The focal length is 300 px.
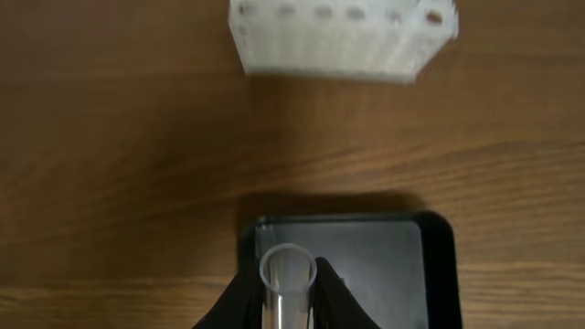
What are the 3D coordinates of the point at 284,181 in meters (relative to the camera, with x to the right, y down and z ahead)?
(-0.001, 0.017, 0.304)

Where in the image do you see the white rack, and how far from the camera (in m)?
(340, 45), 0.262 m

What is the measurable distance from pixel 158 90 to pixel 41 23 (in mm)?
162

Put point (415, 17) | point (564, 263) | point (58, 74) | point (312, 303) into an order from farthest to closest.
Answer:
point (58, 74) > point (564, 263) > point (415, 17) > point (312, 303)

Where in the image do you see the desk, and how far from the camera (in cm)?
(120,183), 30.5 cm

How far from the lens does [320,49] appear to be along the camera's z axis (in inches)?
10.72

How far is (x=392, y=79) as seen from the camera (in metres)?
0.322

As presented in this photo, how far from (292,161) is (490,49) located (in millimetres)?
256

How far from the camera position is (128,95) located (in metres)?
0.321

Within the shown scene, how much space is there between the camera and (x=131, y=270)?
0.290 m

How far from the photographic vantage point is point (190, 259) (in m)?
0.291

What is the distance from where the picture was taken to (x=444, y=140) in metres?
0.310

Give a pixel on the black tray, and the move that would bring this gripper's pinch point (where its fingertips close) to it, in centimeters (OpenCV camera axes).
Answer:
(375, 269), offset (8.6, 6.5, 18.9)

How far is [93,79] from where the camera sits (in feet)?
1.065

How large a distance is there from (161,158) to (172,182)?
2.8 centimetres

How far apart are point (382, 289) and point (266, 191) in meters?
0.147

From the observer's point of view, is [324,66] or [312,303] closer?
[312,303]

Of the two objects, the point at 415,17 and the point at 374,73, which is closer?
the point at 415,17

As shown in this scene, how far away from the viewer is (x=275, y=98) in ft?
1.049

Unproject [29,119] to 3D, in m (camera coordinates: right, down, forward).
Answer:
(-0.277, -0.050, 0.317)
